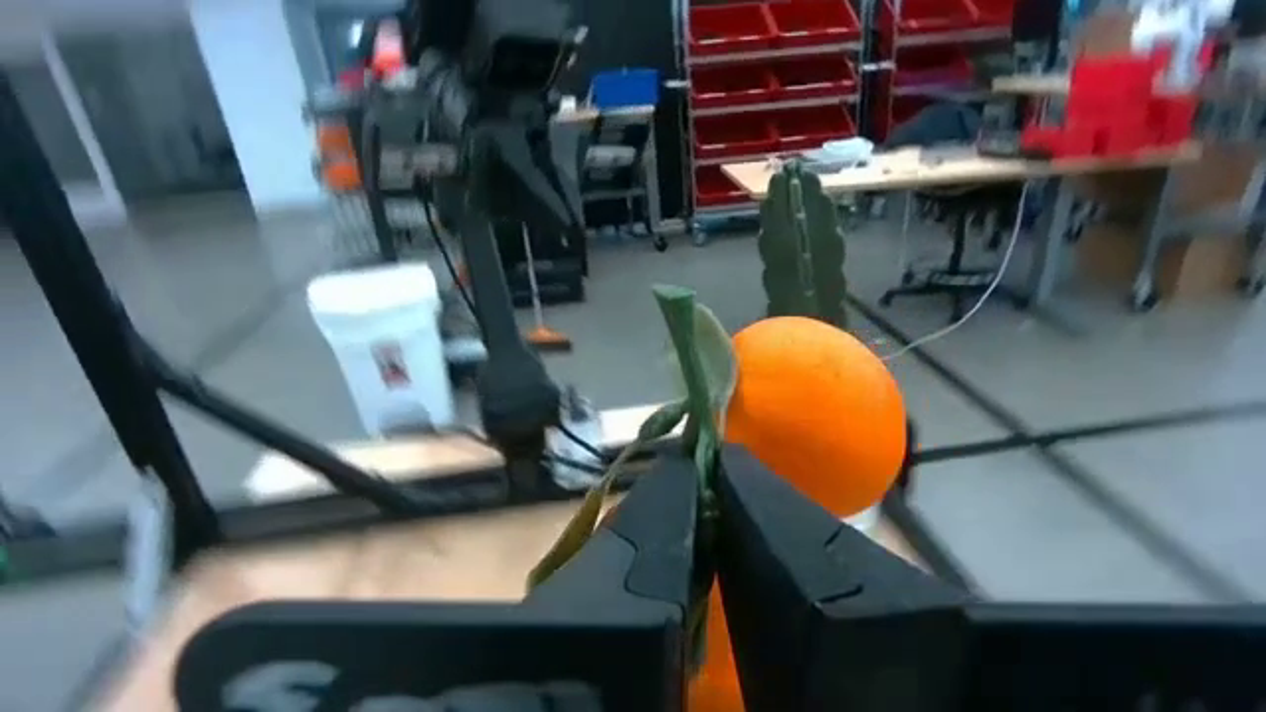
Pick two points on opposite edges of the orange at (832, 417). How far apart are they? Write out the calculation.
Actual size ≈ 3.9 cm
Edge pixels: (735, 350), (898, 464)
Size in pixels = sqrt((898 - 735)^2 + (464 - 350)^2) = 199 px
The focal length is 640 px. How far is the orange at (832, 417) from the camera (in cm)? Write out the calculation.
Depth = focal length * actual size / size in pixels = 640 * 3.9 / 199 = 12.5 cm
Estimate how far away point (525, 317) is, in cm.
352.4
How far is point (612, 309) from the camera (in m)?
3.524
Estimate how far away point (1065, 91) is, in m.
2.727
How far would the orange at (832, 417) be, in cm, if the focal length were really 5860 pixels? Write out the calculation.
Depth = focal length * actual size / size in pixels = 5860 * 3.9 / 199 = 114.8 cm
